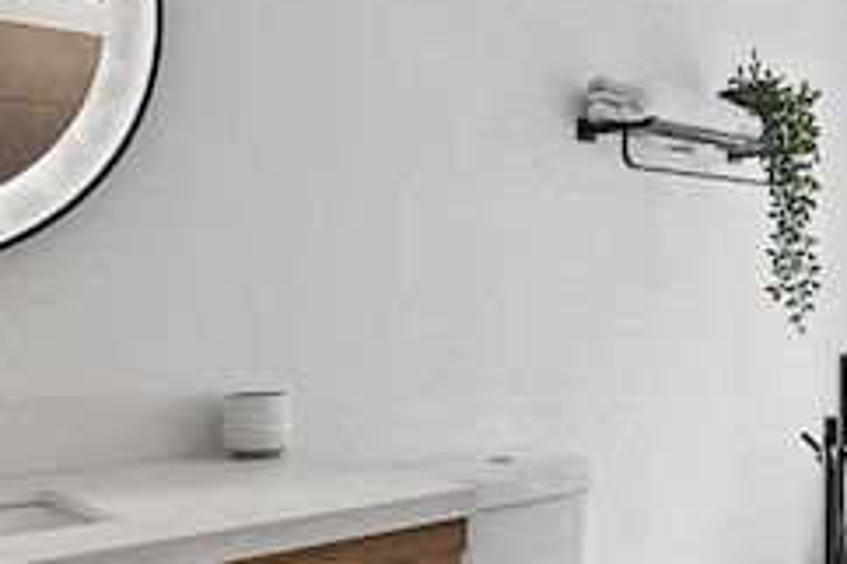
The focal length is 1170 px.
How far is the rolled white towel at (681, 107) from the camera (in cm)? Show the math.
Edges: (582, 98), (759, 119)
True size ≈ 38.0 cm
Size in pixels = √((759 − 582)² + (119 − 98)²) = 178 px
Depth = focal length × true size ÷ size in pixels = 1170 × 38.0 ÷ 178 = 249.8 cm
